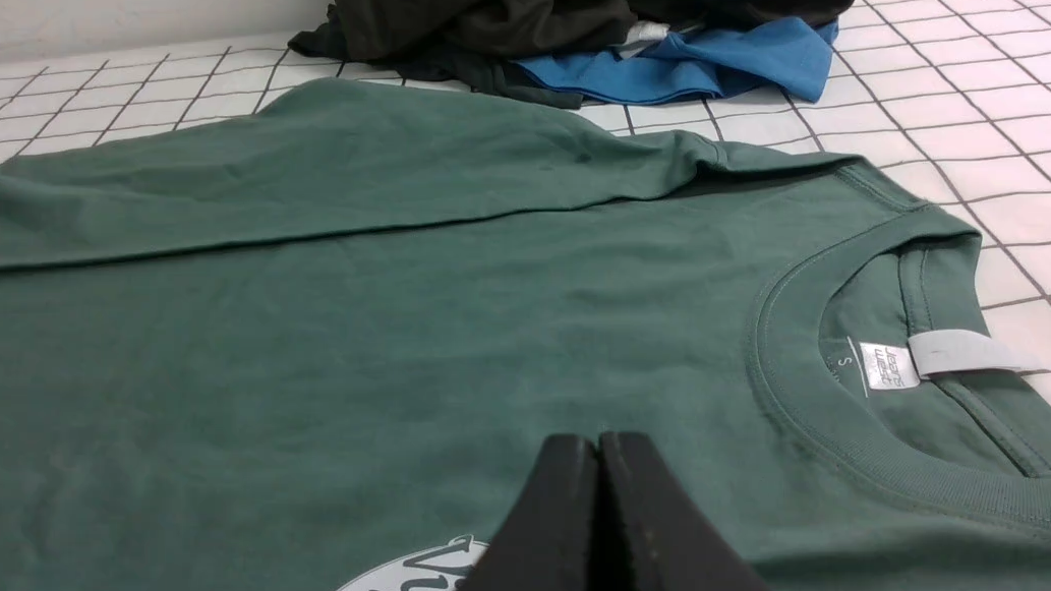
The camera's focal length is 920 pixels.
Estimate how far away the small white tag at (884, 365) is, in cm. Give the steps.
Physical size ~ 1.8 cm
Opposite edges: (863, 365), (913, 365)
Apparent size = 913 - 863 = 50 px
Depth = focal length * physical size / apparent size = 920 * 1.8 / 50 = 33.1 cm
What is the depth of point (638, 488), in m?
0.098
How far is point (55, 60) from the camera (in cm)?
69.2
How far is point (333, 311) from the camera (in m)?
0.402
